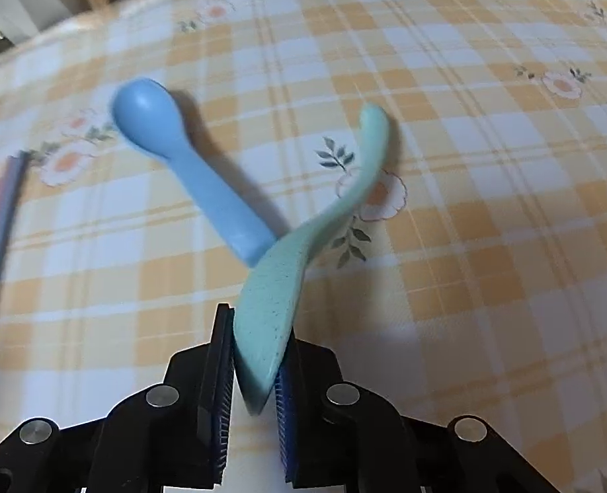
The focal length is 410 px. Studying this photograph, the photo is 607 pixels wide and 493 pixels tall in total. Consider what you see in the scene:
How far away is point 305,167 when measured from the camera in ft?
0.610

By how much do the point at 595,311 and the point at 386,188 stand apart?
0.354ft

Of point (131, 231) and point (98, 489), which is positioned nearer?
point (98, 489)

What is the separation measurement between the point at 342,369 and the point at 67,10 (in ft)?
1.366

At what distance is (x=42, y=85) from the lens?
10.63 inches

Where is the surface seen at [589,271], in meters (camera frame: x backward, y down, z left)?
(-0.145, 0.013, -0.124)

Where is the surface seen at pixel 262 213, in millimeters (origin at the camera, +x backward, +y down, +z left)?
(-175, -14, 17)

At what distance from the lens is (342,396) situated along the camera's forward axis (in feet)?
0.264

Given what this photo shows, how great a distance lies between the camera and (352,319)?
0.145 meters

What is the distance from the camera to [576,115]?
0.195m

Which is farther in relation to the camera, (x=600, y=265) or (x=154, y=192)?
(x=154, y=192)

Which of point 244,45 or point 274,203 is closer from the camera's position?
point 274,203

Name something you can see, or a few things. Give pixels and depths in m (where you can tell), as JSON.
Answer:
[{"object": "blue spoon", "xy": [186, 165], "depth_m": 0.175}, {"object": "green spoon", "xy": [291, 258]}]

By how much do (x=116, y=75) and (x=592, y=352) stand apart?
328mm

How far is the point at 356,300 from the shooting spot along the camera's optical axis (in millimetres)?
149

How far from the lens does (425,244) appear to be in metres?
0.159

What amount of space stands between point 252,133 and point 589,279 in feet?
0.578

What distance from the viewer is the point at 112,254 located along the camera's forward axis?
17.3cm
